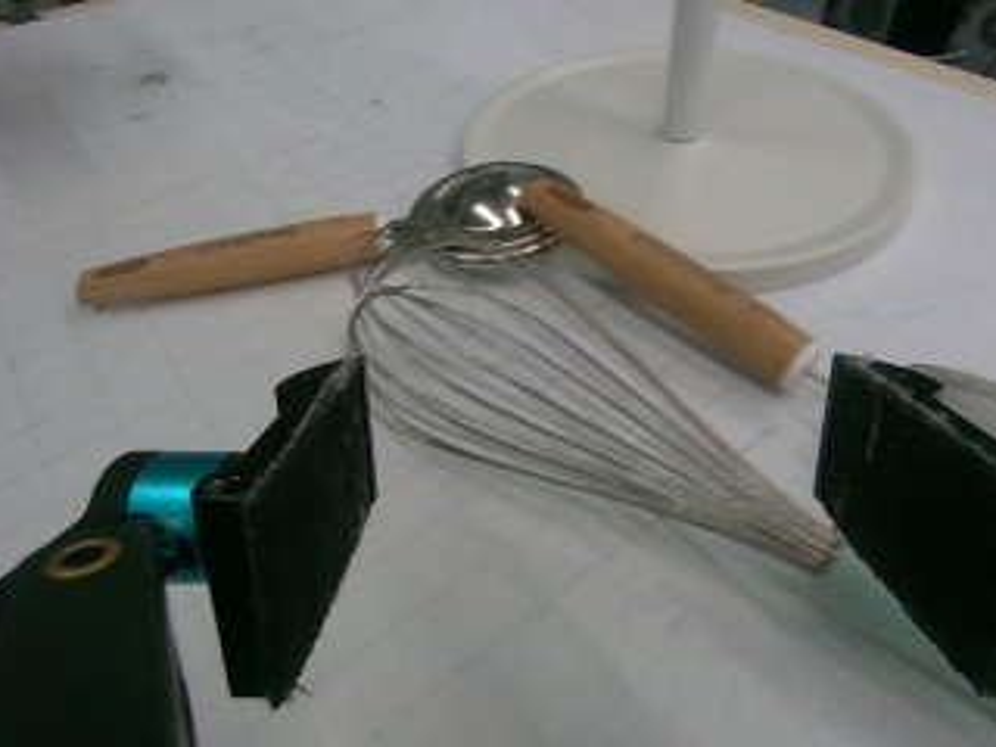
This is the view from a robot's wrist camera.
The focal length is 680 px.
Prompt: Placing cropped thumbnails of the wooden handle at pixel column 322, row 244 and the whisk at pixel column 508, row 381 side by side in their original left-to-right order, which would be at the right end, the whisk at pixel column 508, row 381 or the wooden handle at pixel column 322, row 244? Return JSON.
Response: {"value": "the whisk"}

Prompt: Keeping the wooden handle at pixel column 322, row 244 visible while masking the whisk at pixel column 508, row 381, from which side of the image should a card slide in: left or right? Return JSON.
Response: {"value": "right"}

